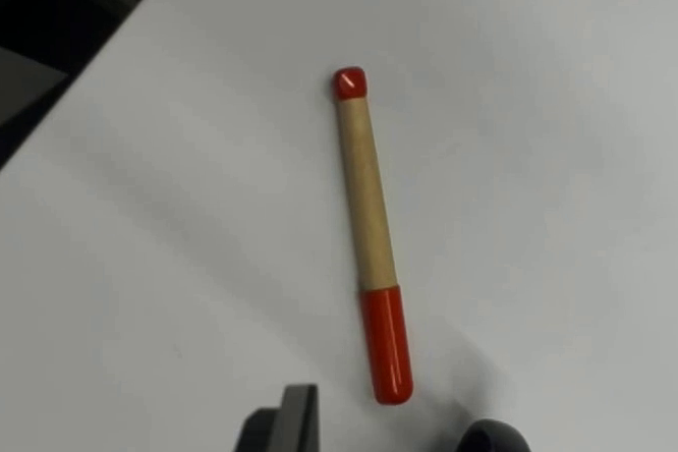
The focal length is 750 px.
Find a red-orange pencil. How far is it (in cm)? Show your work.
Position in the image: (377, 274)
Endpoints: (349, 67), (395, 403)
Size in the image = √((395 − 349)² + (403 − 67)²) = 339 px
Physical size ≈ 14.0 cm
Depth = focal length × physical size ÷ size in the image = 750 × 14.0 ÷ 339 = 31.0 cm
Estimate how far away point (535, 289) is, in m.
0.330
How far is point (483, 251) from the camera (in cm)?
32.6
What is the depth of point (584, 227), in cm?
32.5
